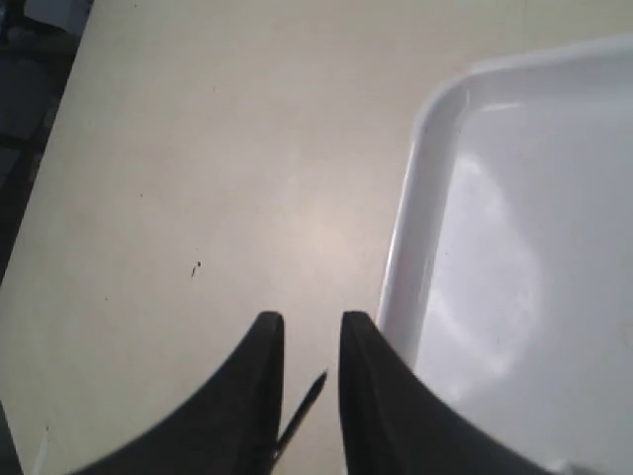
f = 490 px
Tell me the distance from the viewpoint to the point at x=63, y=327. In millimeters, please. 544
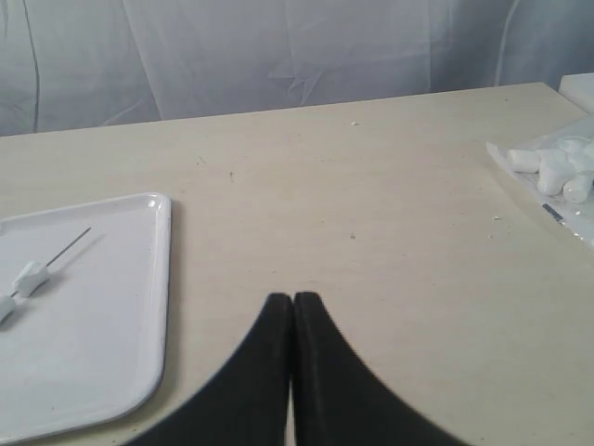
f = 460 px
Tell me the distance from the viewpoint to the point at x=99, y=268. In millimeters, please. 415
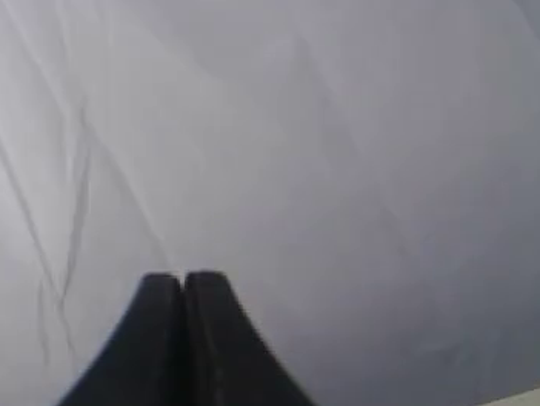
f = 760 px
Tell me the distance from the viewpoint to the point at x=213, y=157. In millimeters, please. 825
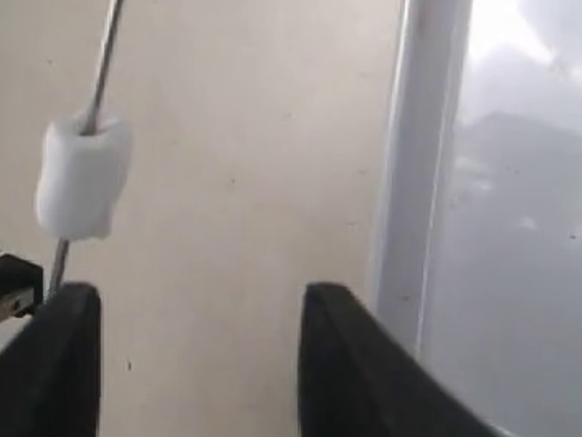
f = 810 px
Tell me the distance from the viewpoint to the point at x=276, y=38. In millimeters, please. 316
